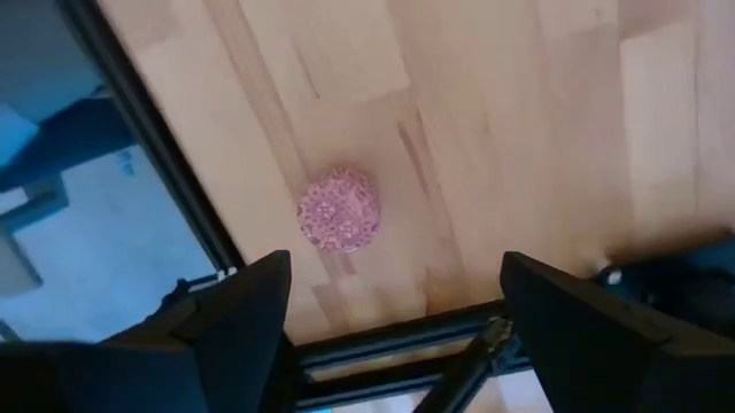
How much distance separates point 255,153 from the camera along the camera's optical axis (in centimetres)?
30.0

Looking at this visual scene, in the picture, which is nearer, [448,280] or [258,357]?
[258,357]

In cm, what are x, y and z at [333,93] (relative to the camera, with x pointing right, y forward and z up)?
(-2.4, 27.7, 8.2)

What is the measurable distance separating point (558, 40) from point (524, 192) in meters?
0.112

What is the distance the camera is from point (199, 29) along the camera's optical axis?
0.865 feet

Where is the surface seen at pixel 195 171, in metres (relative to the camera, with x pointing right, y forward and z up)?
(-0.142, 0.311, 0.028)

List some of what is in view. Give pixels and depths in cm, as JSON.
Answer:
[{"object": "black frame rail", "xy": [151, 137], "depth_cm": 29.4}, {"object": "pink ball", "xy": [339, 211], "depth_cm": 27.3}]

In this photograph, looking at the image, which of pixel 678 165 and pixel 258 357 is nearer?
pixel 258 357

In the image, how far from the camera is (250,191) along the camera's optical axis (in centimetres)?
31.5

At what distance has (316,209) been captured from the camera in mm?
275

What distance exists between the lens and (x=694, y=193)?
291 millimetres

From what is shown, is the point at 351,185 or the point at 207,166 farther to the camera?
the point at 207,166

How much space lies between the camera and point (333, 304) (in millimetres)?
360

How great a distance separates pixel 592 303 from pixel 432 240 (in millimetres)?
252

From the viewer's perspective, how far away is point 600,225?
30.8 centimetres

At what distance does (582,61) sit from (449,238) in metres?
0.164

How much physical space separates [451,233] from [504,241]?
4.6 centimetres

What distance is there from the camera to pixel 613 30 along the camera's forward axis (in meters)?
0.248
